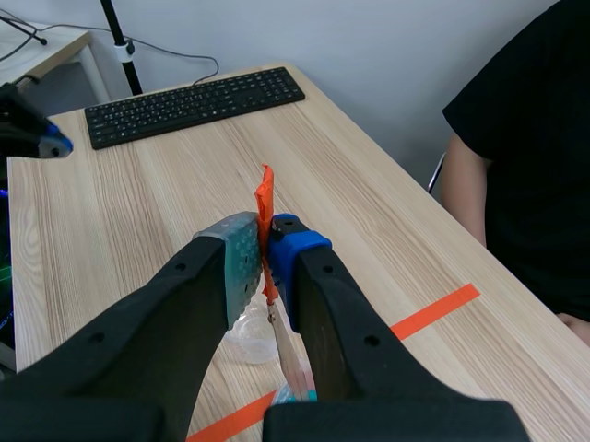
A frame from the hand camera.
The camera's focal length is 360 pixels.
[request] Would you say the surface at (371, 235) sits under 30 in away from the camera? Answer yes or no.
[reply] yes
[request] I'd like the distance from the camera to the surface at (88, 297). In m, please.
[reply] approximately 0.464 m
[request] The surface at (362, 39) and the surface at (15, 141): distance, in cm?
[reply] approximately 68.4 cm
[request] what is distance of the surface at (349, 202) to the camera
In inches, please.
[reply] approximately 23.1 in
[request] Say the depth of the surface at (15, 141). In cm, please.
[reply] approximately 37.4 cm
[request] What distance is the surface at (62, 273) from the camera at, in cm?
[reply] approximately 48.7 cm
